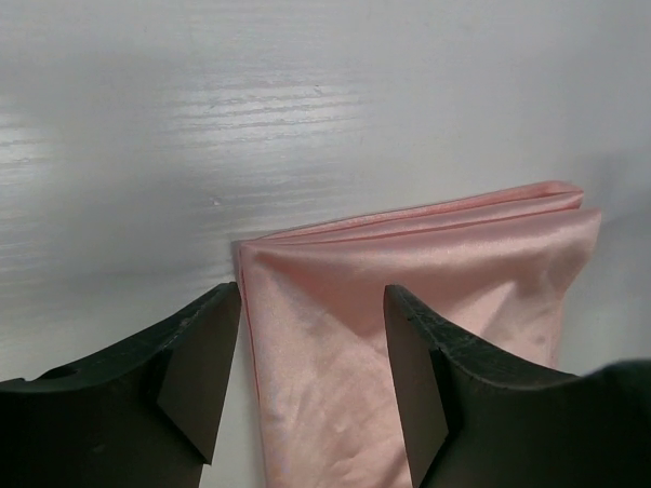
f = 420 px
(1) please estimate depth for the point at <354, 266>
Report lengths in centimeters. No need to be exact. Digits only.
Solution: 22
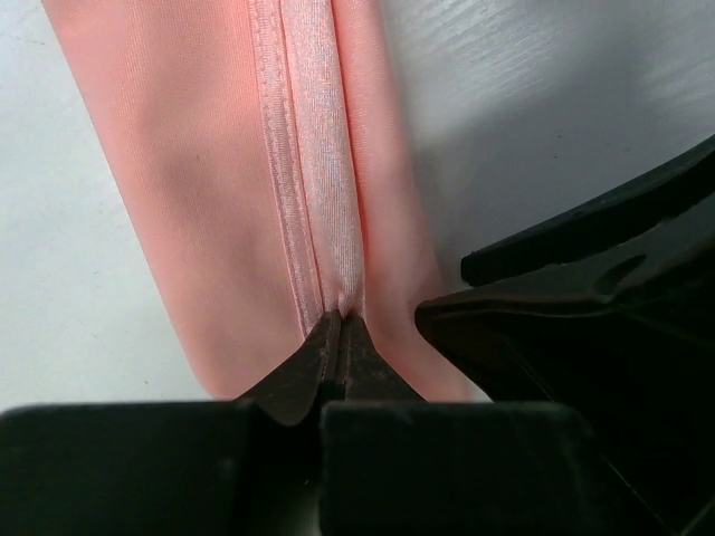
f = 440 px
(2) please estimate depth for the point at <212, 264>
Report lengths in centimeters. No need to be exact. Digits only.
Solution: 15
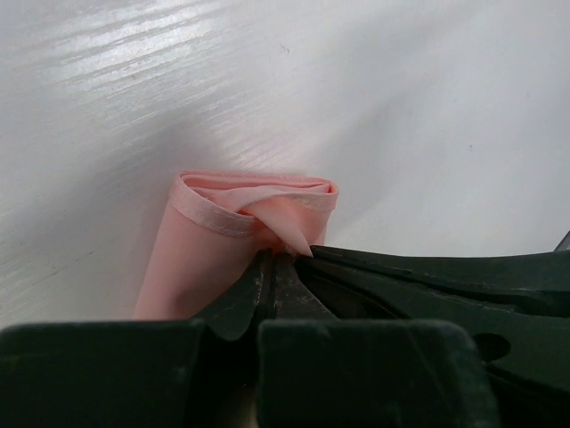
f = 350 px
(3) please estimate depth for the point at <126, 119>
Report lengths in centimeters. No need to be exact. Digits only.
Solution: 11
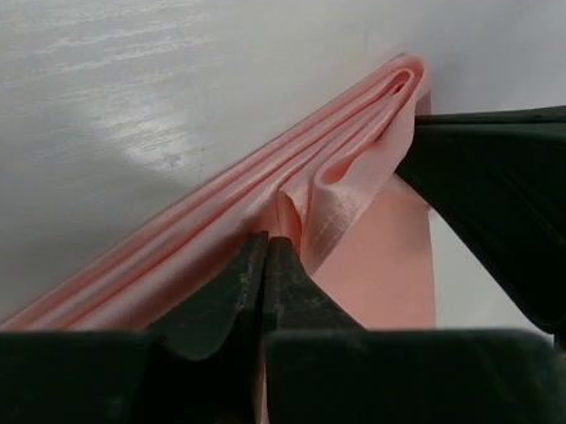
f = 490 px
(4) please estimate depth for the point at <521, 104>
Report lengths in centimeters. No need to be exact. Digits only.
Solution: 25
